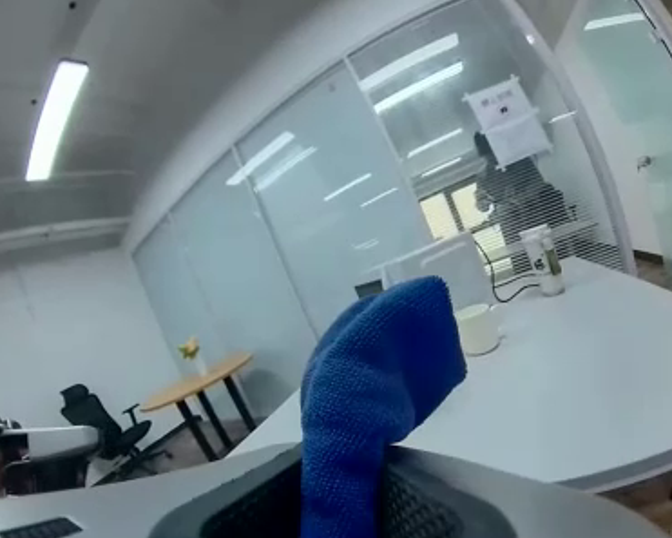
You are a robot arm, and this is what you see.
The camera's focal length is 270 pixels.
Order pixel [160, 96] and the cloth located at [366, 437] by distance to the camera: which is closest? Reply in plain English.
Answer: Of pixel [160, 96] and the cloth located at [366, 437], the one in front from the camera's view is the cloth located at [366, 437].
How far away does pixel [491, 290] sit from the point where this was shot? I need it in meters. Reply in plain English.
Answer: The camera sees pixel [491, 290] at a depth of 0.796 meters.
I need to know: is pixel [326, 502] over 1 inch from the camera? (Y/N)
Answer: Y
